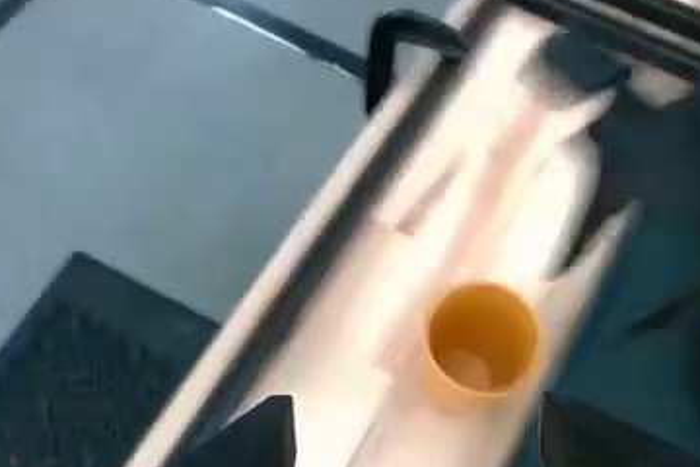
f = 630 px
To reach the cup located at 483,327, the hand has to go right.
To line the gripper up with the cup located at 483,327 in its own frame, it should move 3.2 inches to the right and 4.6 inches down.
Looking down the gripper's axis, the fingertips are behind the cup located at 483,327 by 13.5 inches.
